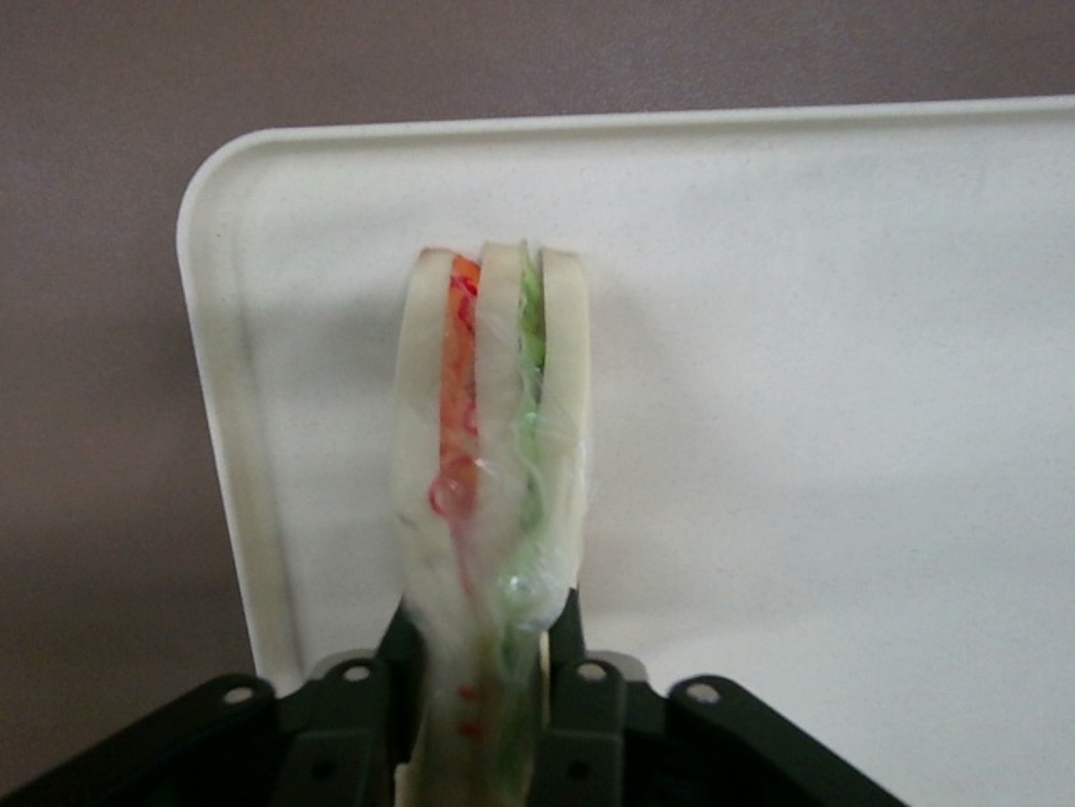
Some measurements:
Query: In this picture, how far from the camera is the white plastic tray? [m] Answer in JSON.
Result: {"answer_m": 0.199}
